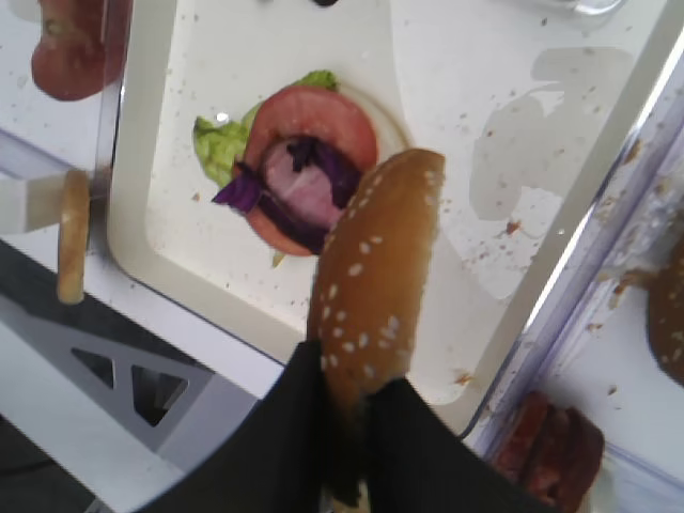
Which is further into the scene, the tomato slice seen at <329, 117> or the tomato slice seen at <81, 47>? tomato slice seen at <81, 47>
